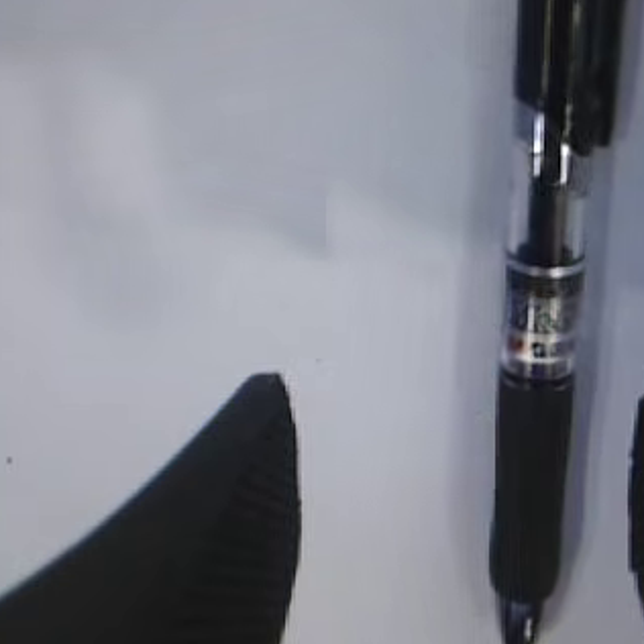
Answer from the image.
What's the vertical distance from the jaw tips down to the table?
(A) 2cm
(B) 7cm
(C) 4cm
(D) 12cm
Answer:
(C) 4cm
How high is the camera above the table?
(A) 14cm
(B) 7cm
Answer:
(A) 14cm
